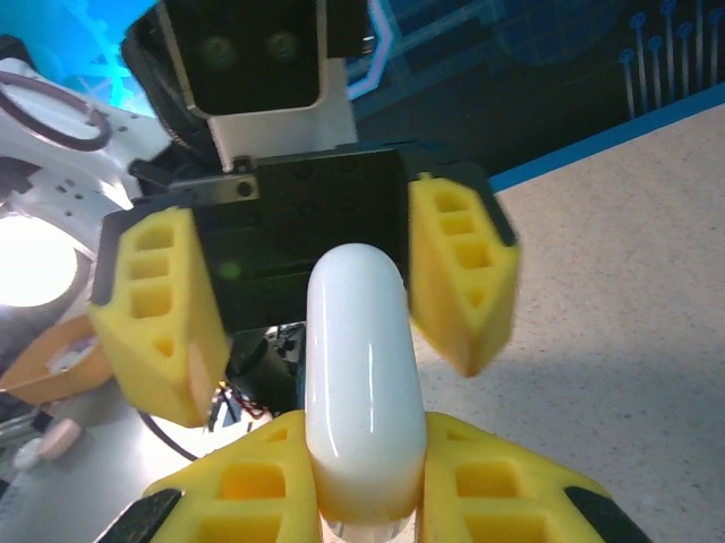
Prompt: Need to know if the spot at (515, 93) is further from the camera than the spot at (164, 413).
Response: yes

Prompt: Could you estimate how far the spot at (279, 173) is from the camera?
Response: about 14.7 cm

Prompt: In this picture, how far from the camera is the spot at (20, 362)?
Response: about 85.2 cm

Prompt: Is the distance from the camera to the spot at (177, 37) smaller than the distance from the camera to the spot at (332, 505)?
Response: no

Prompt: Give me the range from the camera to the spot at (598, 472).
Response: about 32.6 cm

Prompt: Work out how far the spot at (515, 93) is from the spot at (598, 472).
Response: about 52.2 cm

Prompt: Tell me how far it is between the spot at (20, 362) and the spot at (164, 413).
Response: about 98.5 cm

